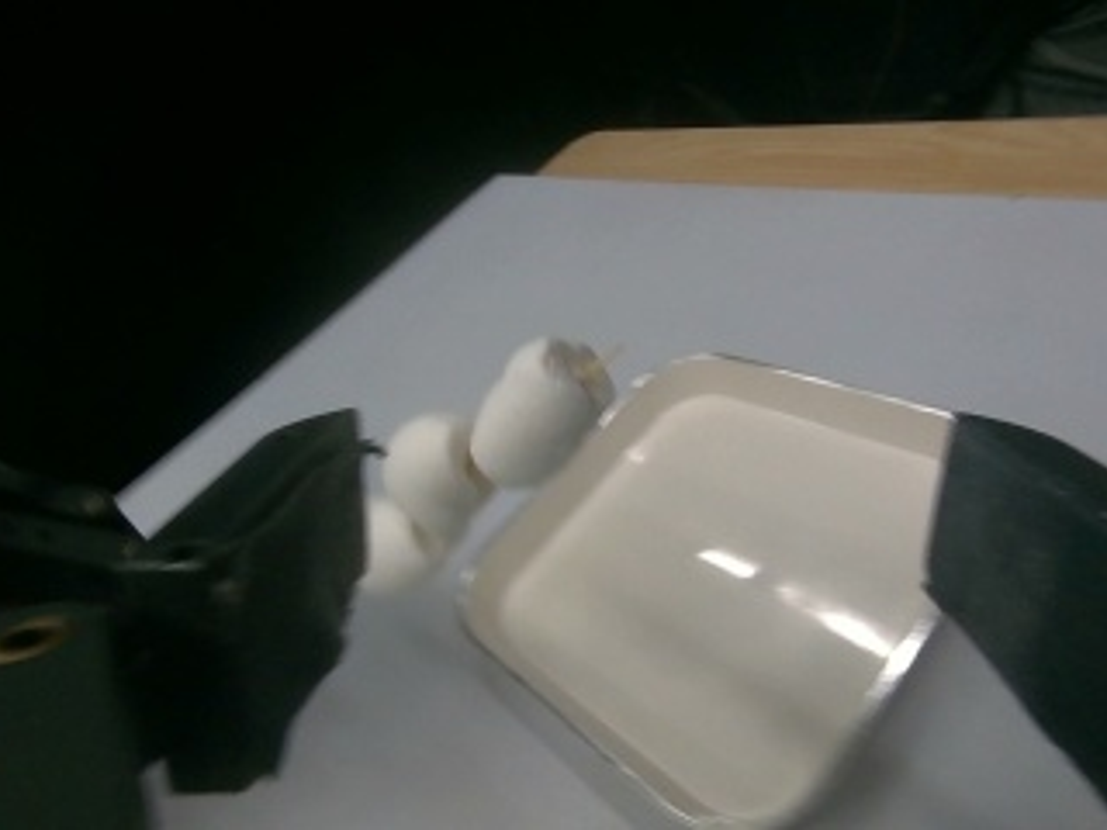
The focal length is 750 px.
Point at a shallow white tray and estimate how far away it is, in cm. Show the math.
Position in the image: (700, 603)
Opposite edges: (594, 742), (892, 401)
Size in the image = √((892 - 594)² + (742 - 401)²) = 453 px
Physical size ≈ 15.0 cm
Distance = focal length · physical size / size in the image = 750 · 15.0 / 453 = 24.8 cm
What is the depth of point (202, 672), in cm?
6.5
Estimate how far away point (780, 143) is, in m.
0.502
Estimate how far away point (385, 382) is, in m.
0.461
